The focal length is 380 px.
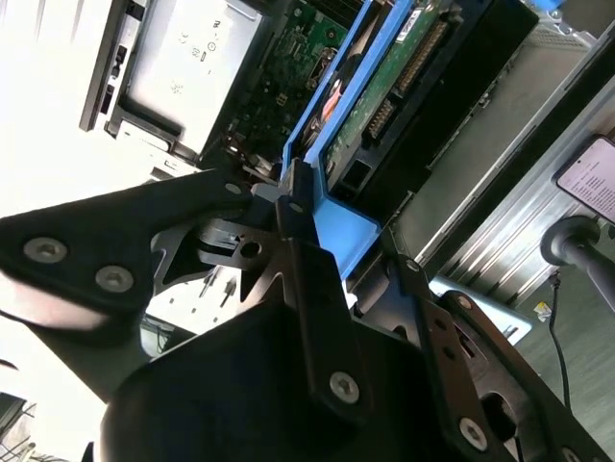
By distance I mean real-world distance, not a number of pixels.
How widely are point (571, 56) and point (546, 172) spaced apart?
209mm

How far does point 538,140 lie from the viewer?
0.317 m

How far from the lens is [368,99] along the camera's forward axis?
0.138 meters

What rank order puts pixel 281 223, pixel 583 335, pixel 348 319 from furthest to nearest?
pixel 583 335
pixel 281 223
pixel 348 319

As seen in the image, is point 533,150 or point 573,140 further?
point 573,140

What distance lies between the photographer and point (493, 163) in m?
0.336

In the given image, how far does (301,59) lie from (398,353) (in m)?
0.414

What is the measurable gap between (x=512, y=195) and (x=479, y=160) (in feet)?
0.621

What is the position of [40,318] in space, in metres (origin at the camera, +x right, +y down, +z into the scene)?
(-0.046, 0.015, 0.065)

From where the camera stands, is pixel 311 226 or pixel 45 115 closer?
pixel 311 226

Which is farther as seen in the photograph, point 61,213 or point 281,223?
point 281,223

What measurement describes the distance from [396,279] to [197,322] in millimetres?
599

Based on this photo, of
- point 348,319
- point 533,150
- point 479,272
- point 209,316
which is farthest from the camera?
point 209,316

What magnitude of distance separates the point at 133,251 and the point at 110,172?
519 millimetres

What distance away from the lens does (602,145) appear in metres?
0.472

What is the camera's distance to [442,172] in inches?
18.07

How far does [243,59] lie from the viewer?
1.020ft

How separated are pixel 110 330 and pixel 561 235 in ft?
2.026

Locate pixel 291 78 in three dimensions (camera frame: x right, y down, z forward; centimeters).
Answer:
(-1.7, -17.6, 44.5)

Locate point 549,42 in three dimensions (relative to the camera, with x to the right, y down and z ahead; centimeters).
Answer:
(23.4, -17.9, 36.2)

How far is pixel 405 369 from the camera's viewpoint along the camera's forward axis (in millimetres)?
84

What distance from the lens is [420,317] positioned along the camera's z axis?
97mm

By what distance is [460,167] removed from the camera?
408 millimetres
